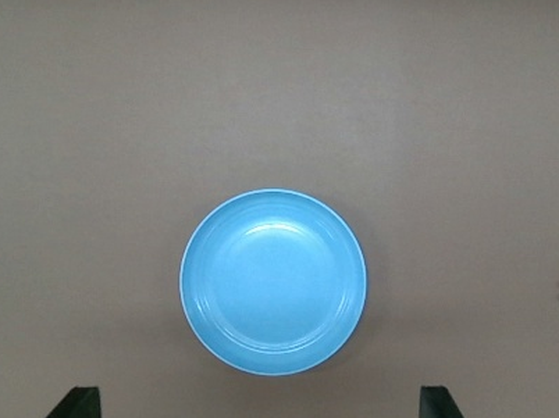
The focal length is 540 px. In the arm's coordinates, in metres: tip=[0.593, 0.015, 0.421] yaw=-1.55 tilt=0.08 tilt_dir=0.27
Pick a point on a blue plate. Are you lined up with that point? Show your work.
Blue plate: pixel (271, 267)
Where the gripper would land: (296, 246)
Offset right in the image ≈ -0.027 m
Offset up in the image ≈ -0.022 m
Image right, in the arm's axes = (cos(yaw), sin(yaw)) = (cos(-1.55), sin(-1.55)) = (0.021, -1.000)
Image up, in the arm's axes = (-sin(yaw), cos(yaw)) = (1.000, 0.021)
Move = offset right · image right + offset up · image up = -0.027 · (0.021, -1.000) + (-0.022) · (1.000, 0.021) = (-0.023, 0.027) m
New position = tip + move = (0.593, 0.015) + (-0.023, 0.027) = (0.570, 0.042) m
Distance to move = √((-0.023)² + 0.027²) = 0.035 m
Lined up (within 0.02 m)? 0.035 ≥ 0.02, so no
